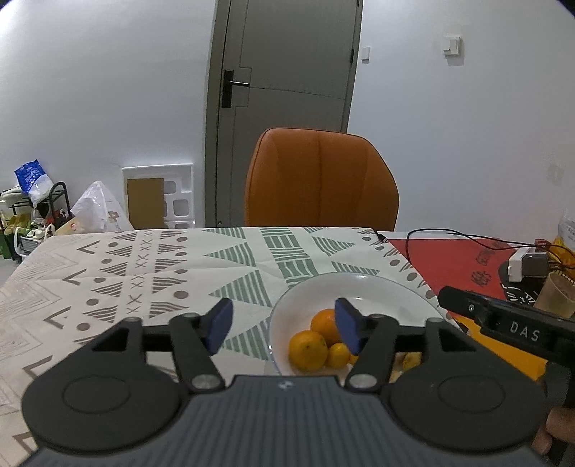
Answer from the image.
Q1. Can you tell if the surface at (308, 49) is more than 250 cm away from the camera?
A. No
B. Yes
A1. A

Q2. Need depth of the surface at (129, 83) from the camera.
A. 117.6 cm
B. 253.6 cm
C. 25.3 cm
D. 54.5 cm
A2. A

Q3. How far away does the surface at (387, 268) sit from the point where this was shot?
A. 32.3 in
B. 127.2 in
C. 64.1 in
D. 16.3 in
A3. D

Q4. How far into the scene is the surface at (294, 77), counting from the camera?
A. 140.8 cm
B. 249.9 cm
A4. A

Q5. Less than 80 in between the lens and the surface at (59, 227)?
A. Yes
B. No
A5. A

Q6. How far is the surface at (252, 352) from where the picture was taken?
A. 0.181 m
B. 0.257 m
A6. B

